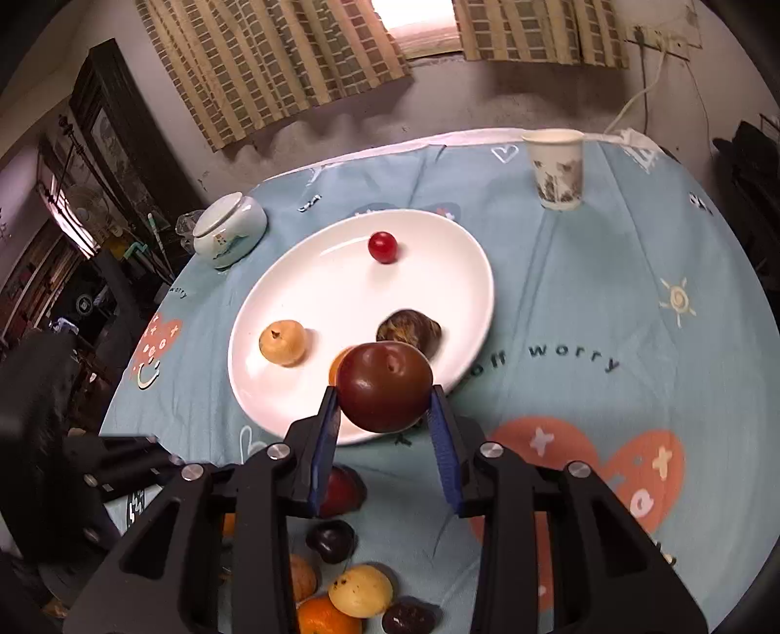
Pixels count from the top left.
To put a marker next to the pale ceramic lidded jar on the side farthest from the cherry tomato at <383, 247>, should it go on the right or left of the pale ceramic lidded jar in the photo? Left.
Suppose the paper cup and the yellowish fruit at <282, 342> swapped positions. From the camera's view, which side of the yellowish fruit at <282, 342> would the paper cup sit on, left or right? Left.
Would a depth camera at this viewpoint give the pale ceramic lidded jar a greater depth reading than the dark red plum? Yes.
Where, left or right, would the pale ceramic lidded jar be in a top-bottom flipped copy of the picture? Left.
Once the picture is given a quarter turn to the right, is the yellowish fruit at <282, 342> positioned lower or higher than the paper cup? Higher.
